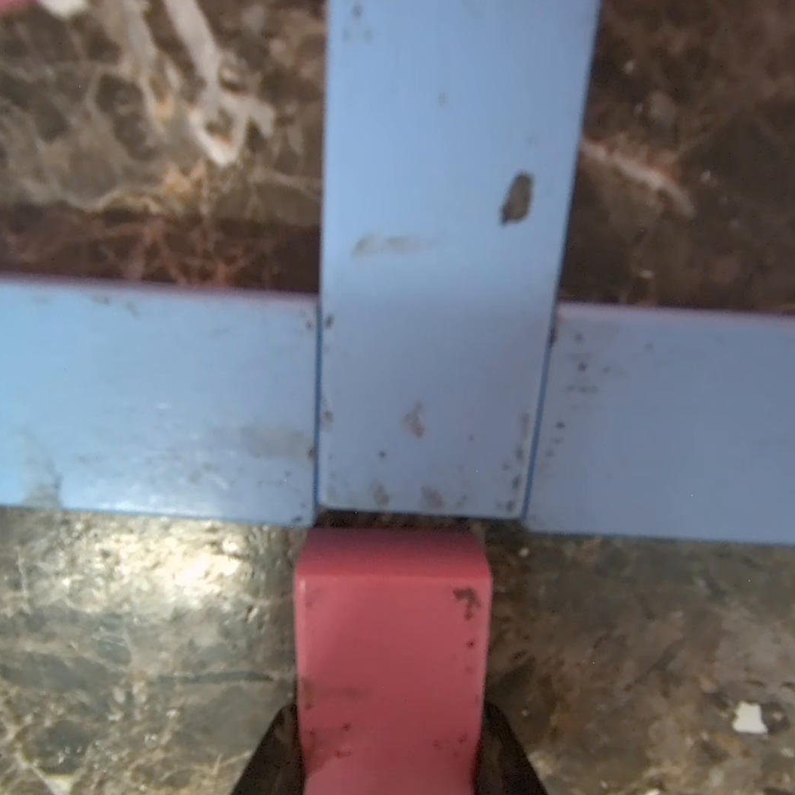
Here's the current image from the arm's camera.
- the blue bar near (458, 51) distance from fingertips: 98 mm
- distance from fingertips to the blue block near (755, 429): 76 mm
- claw alignment to the pink block near (392, 592): 1 mm to the right / 38 mm up
